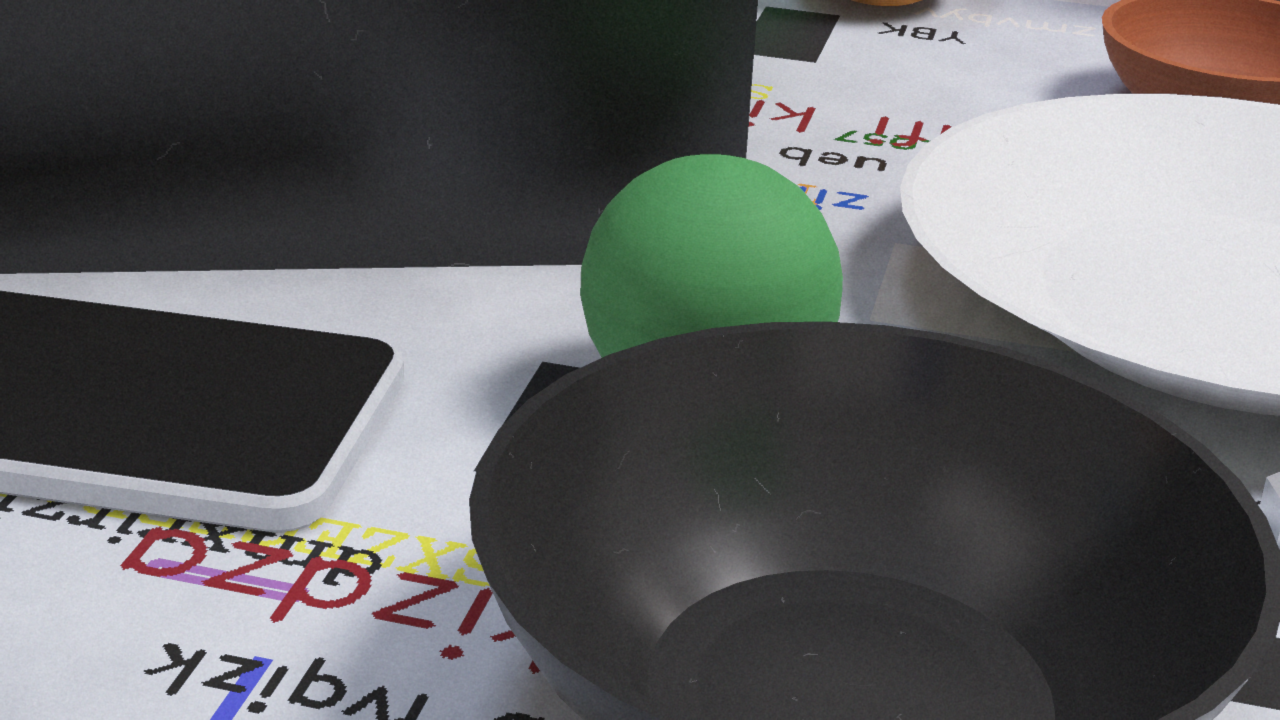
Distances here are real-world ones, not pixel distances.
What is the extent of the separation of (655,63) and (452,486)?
12.7cm

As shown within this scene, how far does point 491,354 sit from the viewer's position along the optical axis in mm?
451

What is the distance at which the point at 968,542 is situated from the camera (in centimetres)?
37.0

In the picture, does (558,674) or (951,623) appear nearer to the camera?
(558,674)

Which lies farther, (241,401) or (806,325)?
(241,401)

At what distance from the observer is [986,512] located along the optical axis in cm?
37.1

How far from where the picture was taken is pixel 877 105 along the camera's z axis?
60.0 centimetres

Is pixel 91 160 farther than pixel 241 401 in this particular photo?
Yes

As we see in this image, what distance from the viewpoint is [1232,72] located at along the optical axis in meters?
0.622

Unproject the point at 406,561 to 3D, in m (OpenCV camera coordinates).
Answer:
(-0.045, 0.039, 0.377)

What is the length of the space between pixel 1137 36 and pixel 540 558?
35.7cm

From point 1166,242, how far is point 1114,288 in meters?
0.035

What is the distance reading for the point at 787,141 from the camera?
571mm

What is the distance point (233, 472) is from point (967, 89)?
312mm

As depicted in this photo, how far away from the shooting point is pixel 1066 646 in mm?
348

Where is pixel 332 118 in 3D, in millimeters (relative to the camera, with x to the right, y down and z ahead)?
(-73, -58, 467)

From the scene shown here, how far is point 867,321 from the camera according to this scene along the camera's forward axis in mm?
473

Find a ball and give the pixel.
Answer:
(707,254)
